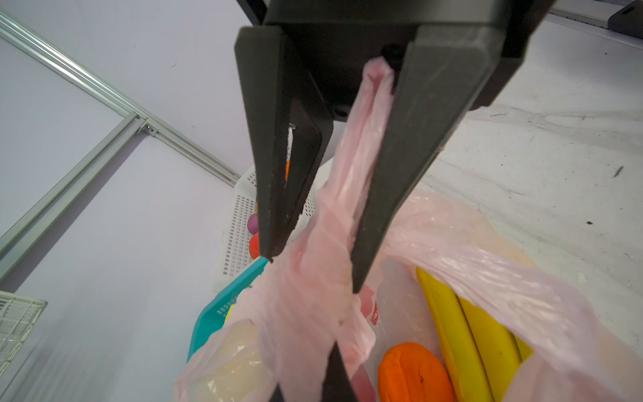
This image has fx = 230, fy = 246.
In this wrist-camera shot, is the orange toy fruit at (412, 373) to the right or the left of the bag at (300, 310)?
right
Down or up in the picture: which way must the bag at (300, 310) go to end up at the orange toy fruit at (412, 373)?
down
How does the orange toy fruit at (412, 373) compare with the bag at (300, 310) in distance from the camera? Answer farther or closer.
farther
